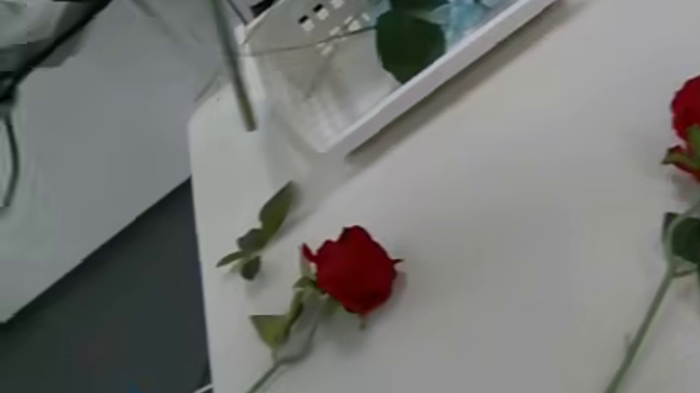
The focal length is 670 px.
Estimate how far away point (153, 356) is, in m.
2.169
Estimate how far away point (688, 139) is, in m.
0.452
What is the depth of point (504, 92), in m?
0.691
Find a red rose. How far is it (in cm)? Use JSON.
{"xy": [356, 270], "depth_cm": 56.7}
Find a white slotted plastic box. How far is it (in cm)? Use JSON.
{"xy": [339, 97], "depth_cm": 85.6}
